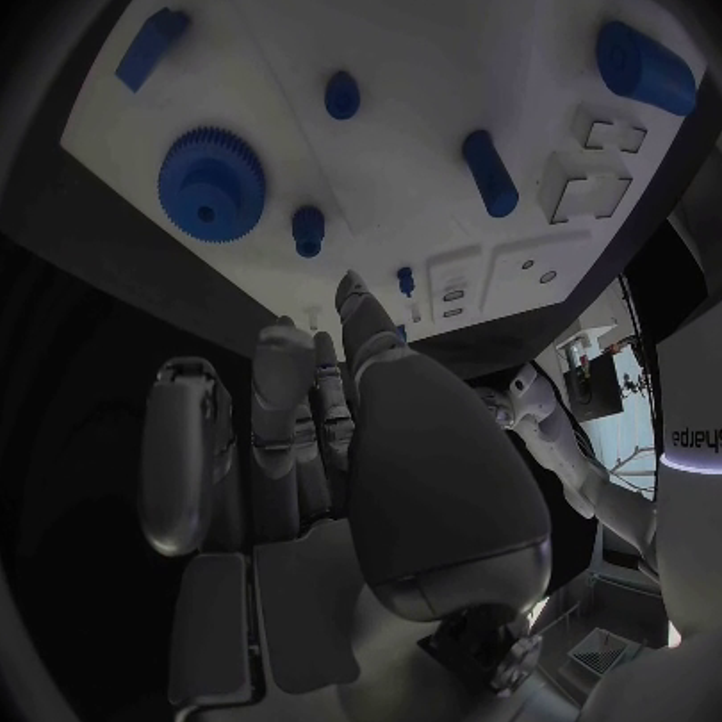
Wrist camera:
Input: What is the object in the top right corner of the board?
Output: A thick blue cylinder.
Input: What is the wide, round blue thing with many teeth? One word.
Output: Gear
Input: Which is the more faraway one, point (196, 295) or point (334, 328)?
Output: point (334, 328)
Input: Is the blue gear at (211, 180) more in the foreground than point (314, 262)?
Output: Yes
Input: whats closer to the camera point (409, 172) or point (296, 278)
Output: point (409, 172)
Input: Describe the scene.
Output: A dark robotic hand reaches toward a pale board holding several blue parts of different shapes. White holders and raised areas with holes sit on the right side of the board. A white robot arm and part of a robot body are visible at the right.
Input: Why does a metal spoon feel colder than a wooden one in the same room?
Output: Metal conducts heat away from your hand faster than wood does.
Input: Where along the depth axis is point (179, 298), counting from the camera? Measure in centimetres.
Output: 19.0
